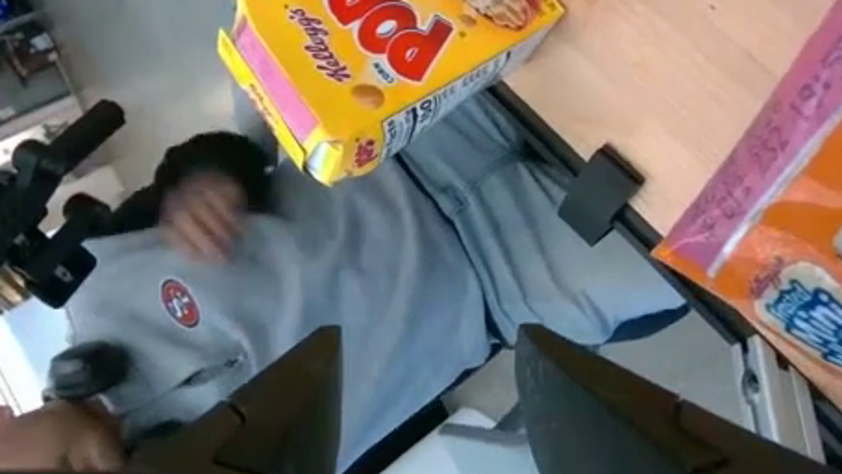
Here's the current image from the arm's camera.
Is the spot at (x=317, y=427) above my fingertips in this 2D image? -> No
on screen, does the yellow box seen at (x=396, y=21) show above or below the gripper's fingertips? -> Above
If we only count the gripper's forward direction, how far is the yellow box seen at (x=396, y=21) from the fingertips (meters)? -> 0.147 m
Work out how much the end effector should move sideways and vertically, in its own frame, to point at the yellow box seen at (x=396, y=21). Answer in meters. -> Left 0.001 m; up 0.057 m
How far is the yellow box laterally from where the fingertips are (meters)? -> Left 0.001 m
